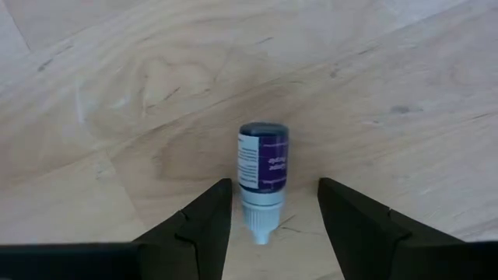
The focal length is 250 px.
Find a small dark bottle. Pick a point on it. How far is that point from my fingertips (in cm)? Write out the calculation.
Where the fingertips would meet: at (274, 186), depth ≈ 11.0 cm
Small dark bottle: at (261, 175), depth ≈ 9.7 cm
Forward = object depth − fingertip depth = 9.7 − 11.0 = -1.3 cm
Right of the fingertips ≈ -0.6 cm
Down from the fingertips ≈ -0.6 cm
Straight-line distance = √(forward² + right² + down²) = √((-1.3)² + (-0.6)² + (-0.6)²) = 1.6 cm
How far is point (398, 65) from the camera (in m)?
0.10
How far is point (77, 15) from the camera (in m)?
0.10
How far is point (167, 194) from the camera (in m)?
0.12
